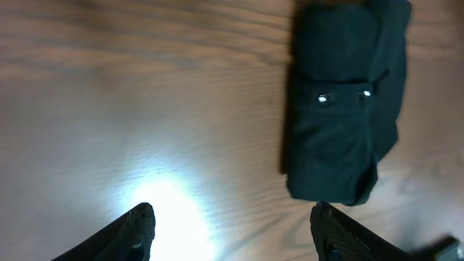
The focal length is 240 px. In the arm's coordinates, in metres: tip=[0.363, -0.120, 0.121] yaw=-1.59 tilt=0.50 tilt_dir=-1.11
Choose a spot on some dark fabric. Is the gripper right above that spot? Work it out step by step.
Dark fabric: pixel (349, 48)
Spot straight below the gripper: (167, 136)
Offset right in the picture ≈ 0.157 m
Offset up in the picture ≈ 0.081 m
Picture right, in the arm's axes = (cos(yaw), sin(yaw)) = (cos(-1.59), sin(-1.59)) = (-0.019, -1.000)
Picture up, in the arm's axes = (-sin(yaw), cos(yaw)) = (1.000, -0.019)
Move = offset right · picture right + offset up · picture up = 0.157 · (-0.019, -1.000) + 0.081 · (1.000, -0.019) = (0.078, -0.159) m
Goal = tip + move = (0.363, -0.120) + (0.078, -0.159) = (0.441, -0.279) m
Distance to move = √(0.078² + (-0.159)²) = 0.177 m
Lined up (within 0.02 m)? 0.177 ≥ 0.02, so no
